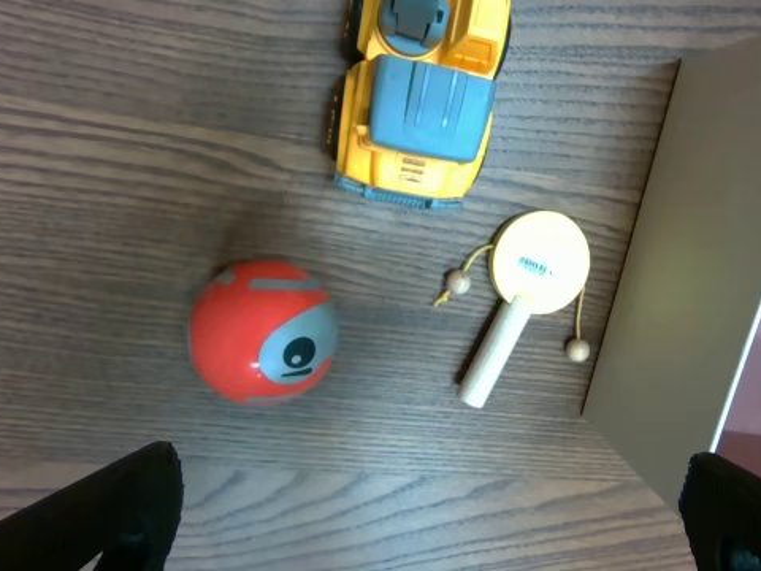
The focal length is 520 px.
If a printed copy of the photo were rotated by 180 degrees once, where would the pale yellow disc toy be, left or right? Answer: left
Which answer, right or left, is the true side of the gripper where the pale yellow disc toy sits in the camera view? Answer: right
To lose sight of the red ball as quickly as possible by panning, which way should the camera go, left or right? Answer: right
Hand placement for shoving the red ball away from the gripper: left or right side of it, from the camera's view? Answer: right
